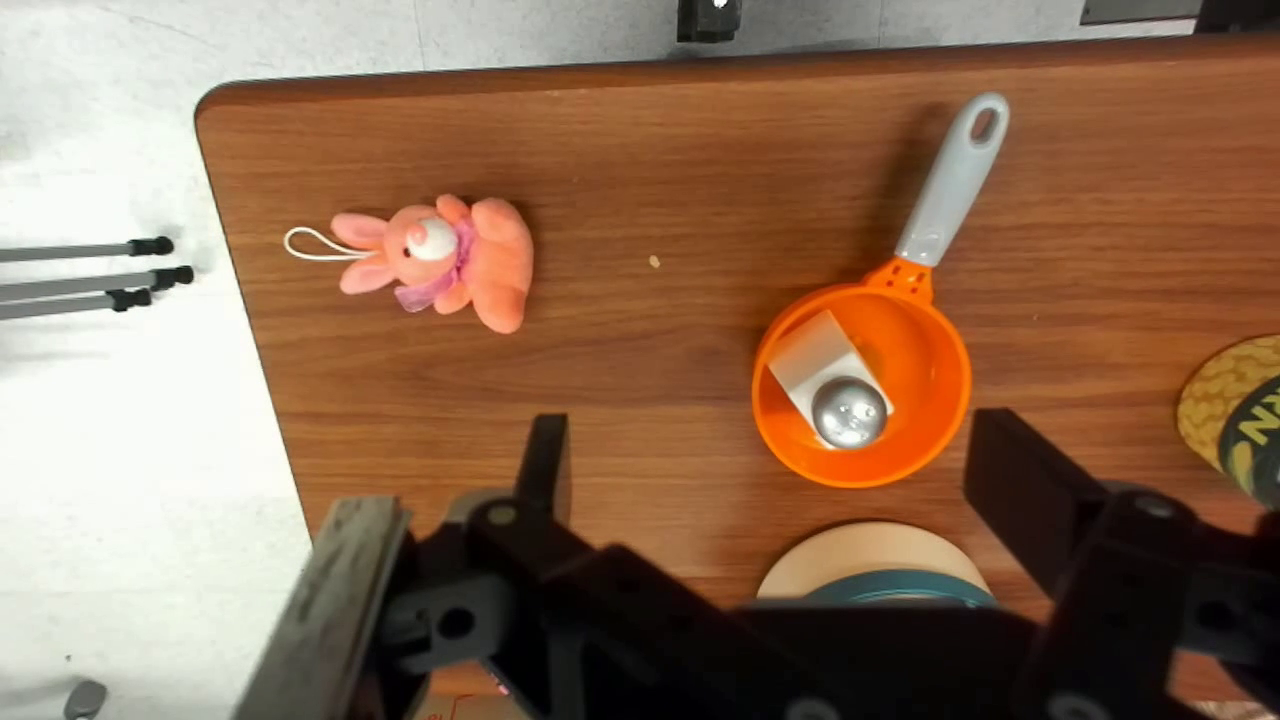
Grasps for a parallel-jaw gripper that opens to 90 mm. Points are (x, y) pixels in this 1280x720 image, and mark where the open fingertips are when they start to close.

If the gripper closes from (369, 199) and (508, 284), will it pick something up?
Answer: No

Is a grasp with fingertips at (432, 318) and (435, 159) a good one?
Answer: Yes

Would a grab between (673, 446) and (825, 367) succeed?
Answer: No

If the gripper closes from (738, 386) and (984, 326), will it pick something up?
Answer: Yes

